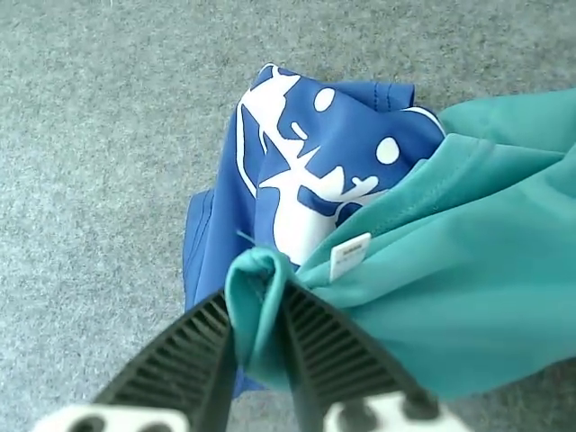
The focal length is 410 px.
> Please report the distance between the lens and the spot at (569, 384).
0.192 m.
> which is deeper the spot at (484, 21) or the spot at (24, 292)
The spot at (24, 292).
> depth of the spot at (94, 217)
0.295 m.
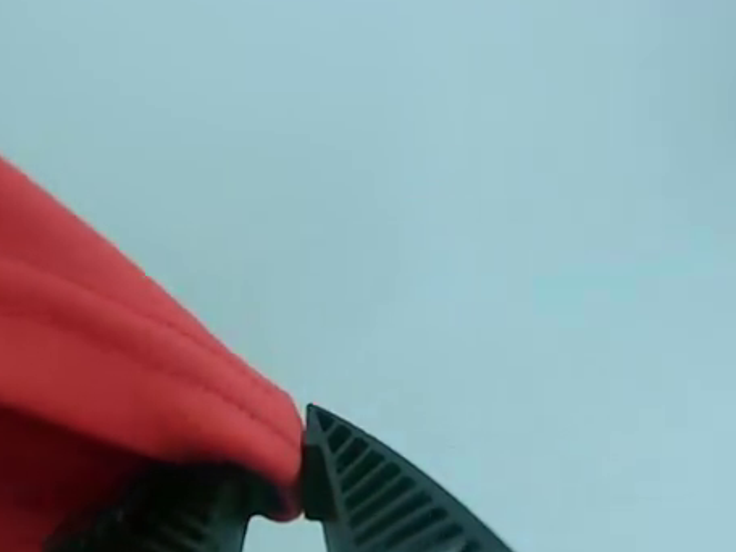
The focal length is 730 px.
> Please report the distance between the lens and the spot at (649, 275).
0.556 m.
> depth of the spot at (281, 12)
0.488 m.
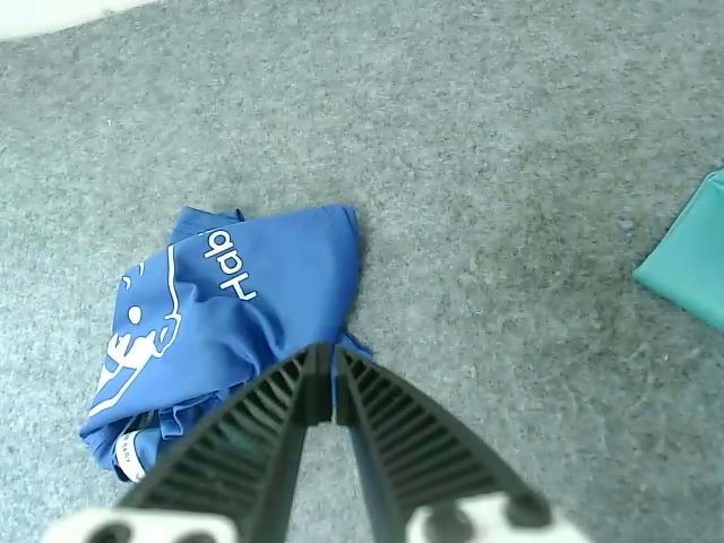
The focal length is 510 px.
> Please report the distance between the lens and the spot at (348, 54).
0.391 m.
> depth of the spot at (171, 324)
0.315 m.
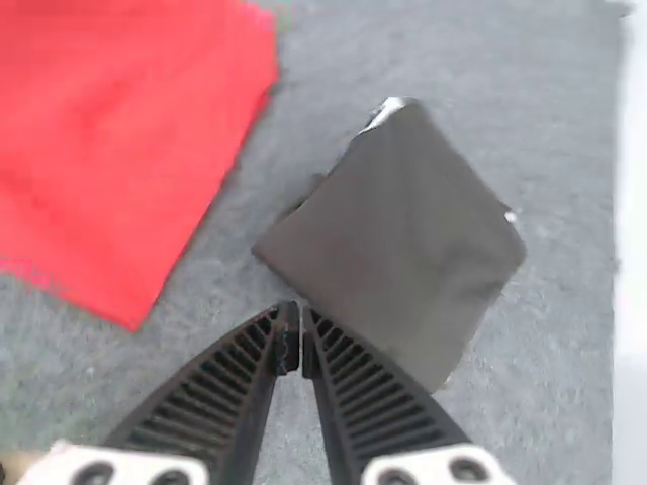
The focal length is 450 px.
> Please report the distance between the lens and the spot at (461, 180).
0.335 m.
> depth of the folded dark shirt located at (404, 243)
0.317 m.
